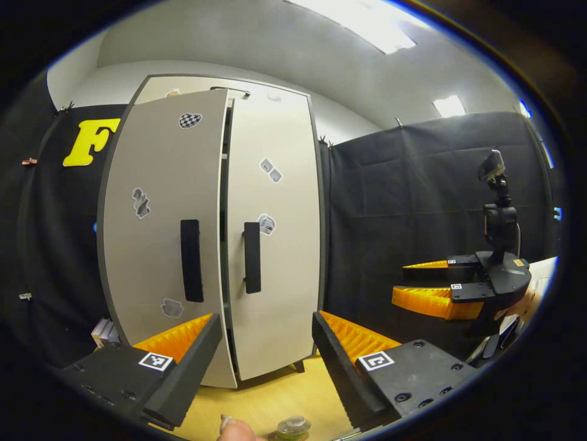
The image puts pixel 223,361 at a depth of 10.5 inches.
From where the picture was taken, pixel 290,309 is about 16.8 inches away.
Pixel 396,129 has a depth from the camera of 42.2 inches.
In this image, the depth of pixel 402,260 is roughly 41.1 inches.
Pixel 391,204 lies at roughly 45.1 inches from the camera.
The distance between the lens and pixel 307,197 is 19.2 inches.
